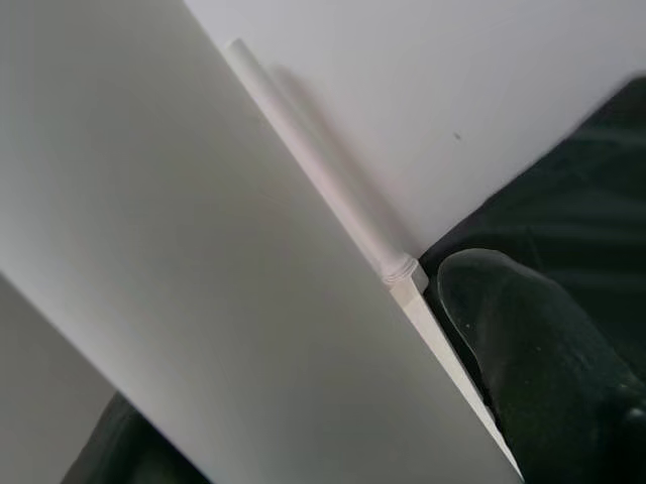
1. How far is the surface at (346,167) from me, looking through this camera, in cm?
54.3 cm
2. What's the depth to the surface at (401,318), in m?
0.071 m
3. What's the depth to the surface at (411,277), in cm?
57.2 cm
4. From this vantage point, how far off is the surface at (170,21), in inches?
2.3 in
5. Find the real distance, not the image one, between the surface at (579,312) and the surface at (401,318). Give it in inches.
1.1 in
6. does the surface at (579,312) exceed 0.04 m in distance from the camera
Yes
